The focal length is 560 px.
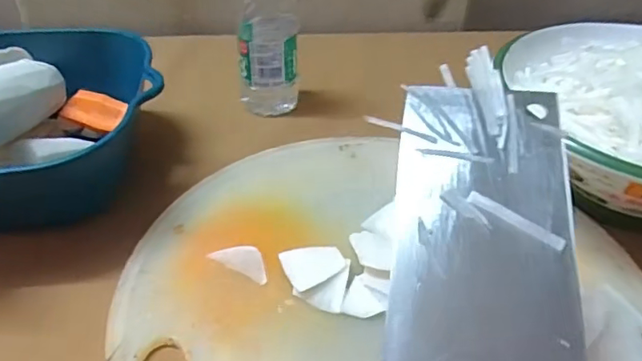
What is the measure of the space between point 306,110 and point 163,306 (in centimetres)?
27.0

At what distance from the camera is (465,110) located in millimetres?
294

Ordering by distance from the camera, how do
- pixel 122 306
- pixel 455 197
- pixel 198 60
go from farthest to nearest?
pixel 198 60
pixel 122 306
pixel 455 197

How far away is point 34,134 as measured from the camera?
491 millimetres

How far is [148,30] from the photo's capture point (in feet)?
2.293

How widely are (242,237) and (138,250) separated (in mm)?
75

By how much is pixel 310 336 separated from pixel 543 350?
150mm

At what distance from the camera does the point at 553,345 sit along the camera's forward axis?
0.785 ft

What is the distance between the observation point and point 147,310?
35.7 cm

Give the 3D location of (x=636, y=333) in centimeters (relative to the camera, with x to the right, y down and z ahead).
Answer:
(18.8, 9.1, 34.7)

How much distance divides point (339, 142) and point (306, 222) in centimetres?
11.2

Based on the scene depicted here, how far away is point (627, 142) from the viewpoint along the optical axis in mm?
367

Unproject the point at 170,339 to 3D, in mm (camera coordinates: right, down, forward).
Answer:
(-93, 98, 347)

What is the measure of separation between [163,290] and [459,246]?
0.204 m

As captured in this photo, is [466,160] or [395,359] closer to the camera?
[395,359]

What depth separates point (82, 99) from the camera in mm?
501

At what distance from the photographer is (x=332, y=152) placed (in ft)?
1.587

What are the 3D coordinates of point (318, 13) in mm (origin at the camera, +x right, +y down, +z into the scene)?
(-4, -219, 721)

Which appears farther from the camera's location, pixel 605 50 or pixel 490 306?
pixel 605 50

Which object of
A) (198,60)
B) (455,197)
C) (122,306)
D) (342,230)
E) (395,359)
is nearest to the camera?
(395,359)

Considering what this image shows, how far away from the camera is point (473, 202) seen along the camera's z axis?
0.270 meters

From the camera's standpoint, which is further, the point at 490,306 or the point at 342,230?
the point at 342,230

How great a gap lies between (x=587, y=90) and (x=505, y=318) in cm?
22.2
